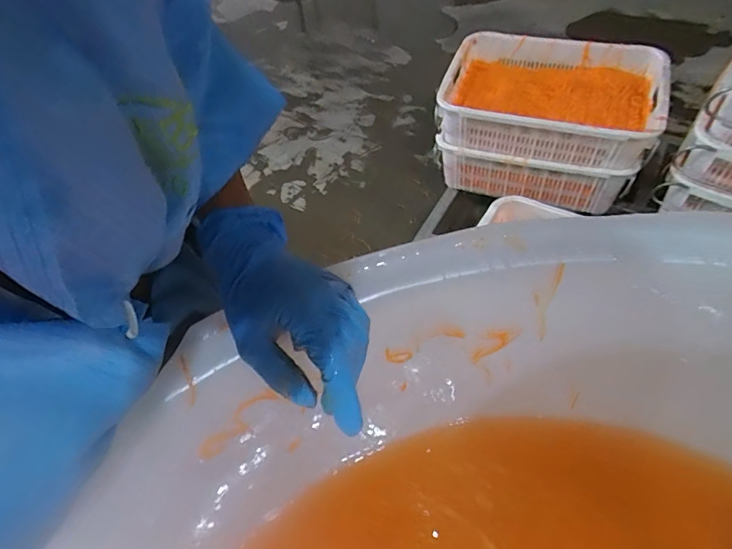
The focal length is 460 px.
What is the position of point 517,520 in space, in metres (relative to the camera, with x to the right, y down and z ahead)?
(0.173, 0.281, 0.520)

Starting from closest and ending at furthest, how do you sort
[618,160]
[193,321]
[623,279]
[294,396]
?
1. [294,396]
2. [193,321]
3. [623,279]
4. [618,160]

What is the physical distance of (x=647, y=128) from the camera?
1.239 m

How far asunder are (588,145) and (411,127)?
37.36 inches

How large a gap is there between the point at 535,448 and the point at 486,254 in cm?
31.5

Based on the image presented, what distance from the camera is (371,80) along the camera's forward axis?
2356 mm

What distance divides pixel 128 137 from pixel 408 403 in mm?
392

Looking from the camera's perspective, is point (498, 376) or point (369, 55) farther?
point (369, 55)

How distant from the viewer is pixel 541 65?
1.593 meters

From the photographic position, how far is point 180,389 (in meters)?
0.337

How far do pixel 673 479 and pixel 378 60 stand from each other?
2.291 m

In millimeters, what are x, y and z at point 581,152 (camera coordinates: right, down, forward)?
(622, -351, 1313)

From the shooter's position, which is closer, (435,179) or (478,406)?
(478,406)

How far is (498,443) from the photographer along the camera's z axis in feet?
1.850

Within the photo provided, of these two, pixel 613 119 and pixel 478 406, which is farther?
pixel 613 119

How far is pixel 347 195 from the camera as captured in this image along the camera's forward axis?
186.4 cm

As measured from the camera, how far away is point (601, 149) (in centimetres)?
128.5

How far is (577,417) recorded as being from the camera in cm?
56.8

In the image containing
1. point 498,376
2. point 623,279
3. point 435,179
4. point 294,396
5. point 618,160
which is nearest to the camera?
point 294,396

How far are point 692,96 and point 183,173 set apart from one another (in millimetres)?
2618

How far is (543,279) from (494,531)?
0.315 meters

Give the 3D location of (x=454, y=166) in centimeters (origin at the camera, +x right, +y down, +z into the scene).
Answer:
(29.0, -35.6, 150.1)

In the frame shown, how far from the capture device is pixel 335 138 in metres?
2.084
